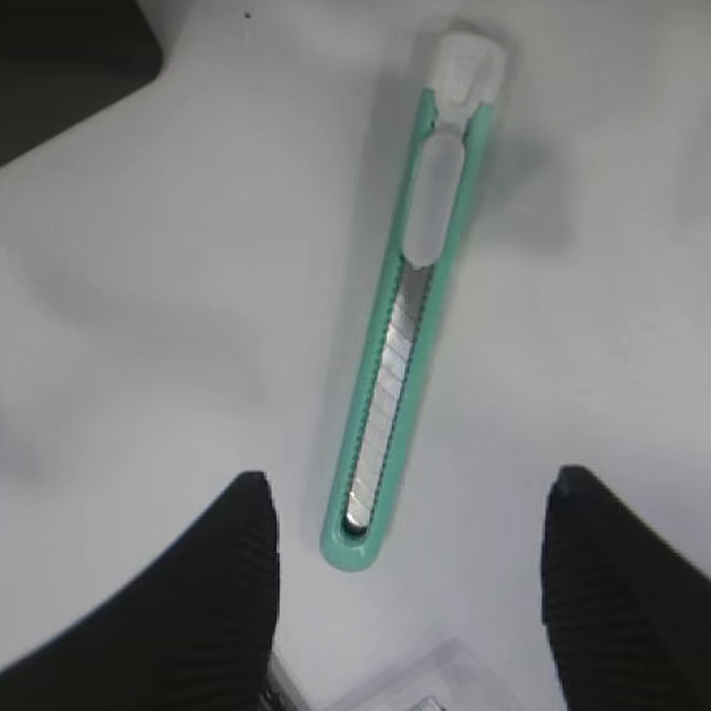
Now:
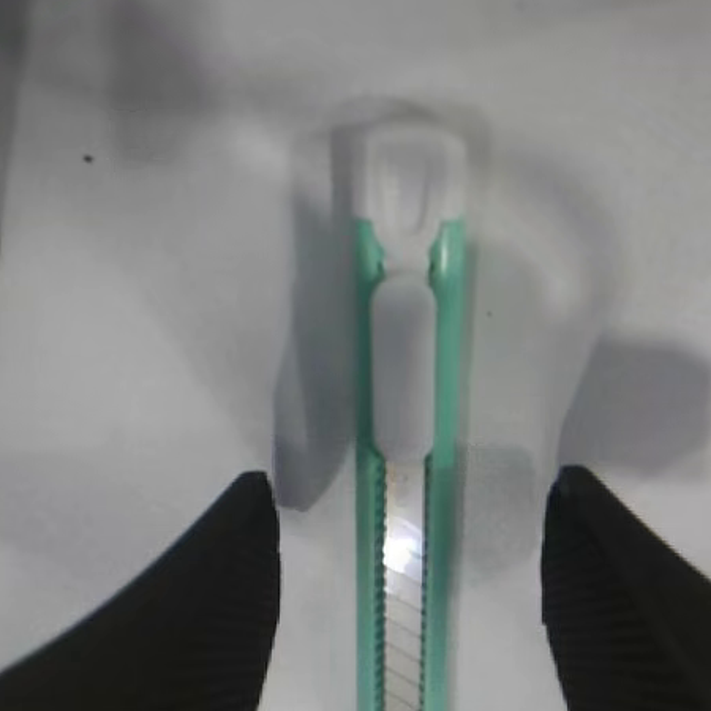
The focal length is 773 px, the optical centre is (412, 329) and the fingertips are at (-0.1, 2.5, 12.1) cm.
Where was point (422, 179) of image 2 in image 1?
[475, 68]
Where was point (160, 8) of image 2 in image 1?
out of view
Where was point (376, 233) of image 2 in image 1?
[436, 100]
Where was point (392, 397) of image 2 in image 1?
[420, 215]
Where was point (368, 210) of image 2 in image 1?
[433, 84]
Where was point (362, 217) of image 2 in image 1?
[428, 87]
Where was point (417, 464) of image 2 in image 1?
[424, 271]
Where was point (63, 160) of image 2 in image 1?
[229, 13]
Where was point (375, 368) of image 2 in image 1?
[412, 194]
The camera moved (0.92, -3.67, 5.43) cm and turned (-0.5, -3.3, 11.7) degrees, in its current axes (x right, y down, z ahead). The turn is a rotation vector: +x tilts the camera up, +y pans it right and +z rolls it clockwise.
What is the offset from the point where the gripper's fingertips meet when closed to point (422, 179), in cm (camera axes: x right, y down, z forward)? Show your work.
Match in image 1: (475, 68)
Lens distortion: small
Corrected for the turn = (475, 68) rotated by (0.5, 3.3, -11.7) degrees = (465, 47)
Parallax in y = 47 − 179 = -132 px
Pixels from centre = 47 − 329 = -282 px
Depth = (focal length × move down − pixels from centre × move ahead) / parallax = (773 × (-3.67) − (-282) × 5.43) / (-132) = (-2836.91 − (-1531.26)) / (-132) = -1305.65 / (-132) = 9.9 cm
Right of the camera = (x − centre x) × depth / focal length = (422 − 412) × 9.9 / 773 = 0.1 cm
Down from the camera = (y − centre y) × depth / focal length = (179 − 329) × 9.9 / 773 = -1.9 cm
From the fingertips = (right, down, depth) − fingertips = (0.1, -1.9, 9.9) − (-0.1, 2.5, 12.1) = (0.2, -4.4, -2.2) cm
If I closed now, would that point be between the fingertips? no
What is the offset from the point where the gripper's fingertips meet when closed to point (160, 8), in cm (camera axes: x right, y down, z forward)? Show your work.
Match in image 1: out of view, so can't triangulate
Depth by eye ≈ 11.0 cm
Right of the camera = (x − centre x) × depth / focal length = (160 − 412) × 11.0 / 773 = -3.6 cm
Down from the camera = (y − centre y) × depth / focal length = (8 − 329) × 11.0 / 773 = -4.6 cm
From the fingertips = (right, down, depth) − fingertips = (-3.6, -4.6, 11.0) − (-0.1, 2.5, 12.1) = (-3.5, -7.1, -1.1) cm
If I closed now, would that point be between the fingertips? no
